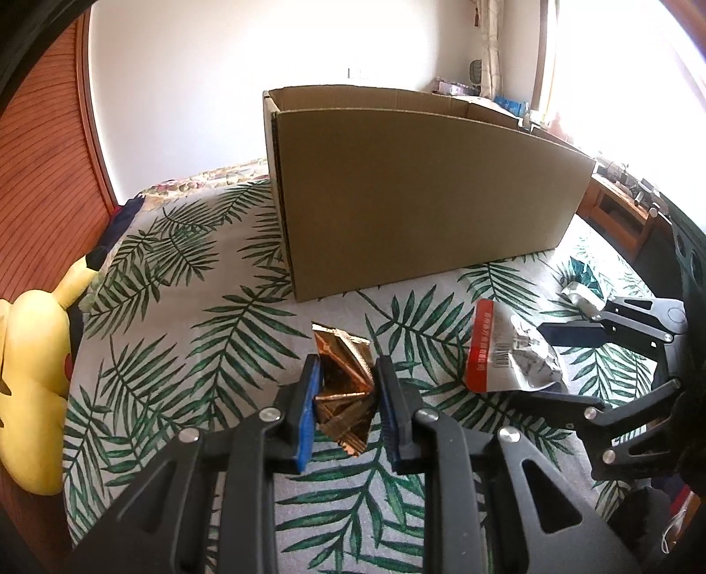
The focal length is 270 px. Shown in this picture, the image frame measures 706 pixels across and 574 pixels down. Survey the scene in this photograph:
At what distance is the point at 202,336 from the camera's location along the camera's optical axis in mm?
158

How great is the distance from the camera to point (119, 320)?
160 mm

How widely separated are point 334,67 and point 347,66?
0.097 m

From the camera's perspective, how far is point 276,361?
150 millimetres

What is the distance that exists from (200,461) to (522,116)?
207.0 centimetres

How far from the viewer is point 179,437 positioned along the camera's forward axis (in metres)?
0.061

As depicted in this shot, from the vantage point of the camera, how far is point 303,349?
158 mm

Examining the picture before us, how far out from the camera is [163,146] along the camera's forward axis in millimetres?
1360

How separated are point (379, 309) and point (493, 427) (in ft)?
0.348

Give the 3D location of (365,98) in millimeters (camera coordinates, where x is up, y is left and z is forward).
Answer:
(249, -19, 282)

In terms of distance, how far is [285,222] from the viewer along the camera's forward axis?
135 mm

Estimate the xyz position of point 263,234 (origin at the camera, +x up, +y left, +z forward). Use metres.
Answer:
(0.055, 0.081, 0.238)

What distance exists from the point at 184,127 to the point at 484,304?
204.9 cm

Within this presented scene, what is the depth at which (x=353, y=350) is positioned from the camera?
116 millimetres

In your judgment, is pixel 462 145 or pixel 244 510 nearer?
pixel 244 510

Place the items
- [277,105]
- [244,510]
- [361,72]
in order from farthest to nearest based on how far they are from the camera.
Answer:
[361,72] → [277,105] → [244,510]

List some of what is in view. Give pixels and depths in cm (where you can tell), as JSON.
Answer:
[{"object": "open cardboard box", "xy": [418, 193], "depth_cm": 14.3}, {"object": "yellow plush toy", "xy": [35, 388]}, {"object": "leaf-print bed", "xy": [185, 318], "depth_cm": 16.7}, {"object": "crumpled copper foil packet", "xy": [344, 392], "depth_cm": 10.3}, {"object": "white-and-red snack pouch", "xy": [512, 352], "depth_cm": 13.2}]
